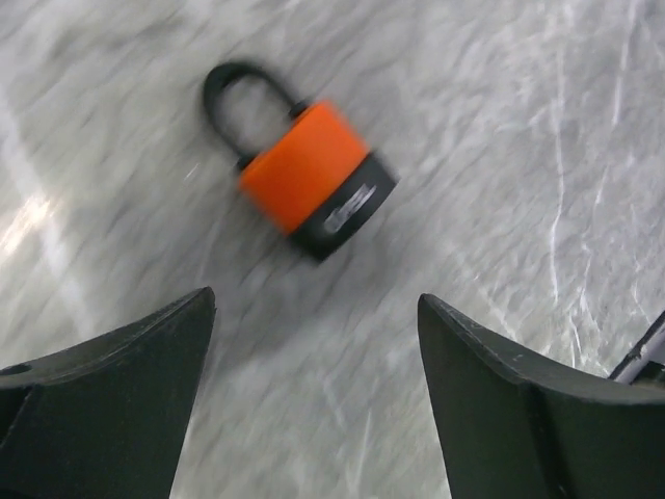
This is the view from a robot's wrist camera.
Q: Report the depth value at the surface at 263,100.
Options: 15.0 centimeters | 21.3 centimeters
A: 15.0 centimeters
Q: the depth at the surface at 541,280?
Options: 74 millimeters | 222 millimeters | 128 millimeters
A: 222 millimeters
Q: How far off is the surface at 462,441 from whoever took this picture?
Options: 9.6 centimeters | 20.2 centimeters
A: 9.6 centimeters
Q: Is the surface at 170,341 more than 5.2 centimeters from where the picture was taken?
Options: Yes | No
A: Yes
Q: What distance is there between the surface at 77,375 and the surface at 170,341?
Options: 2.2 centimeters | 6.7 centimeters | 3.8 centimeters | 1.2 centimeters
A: 3.8 centimeters
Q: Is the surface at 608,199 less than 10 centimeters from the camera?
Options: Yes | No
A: No
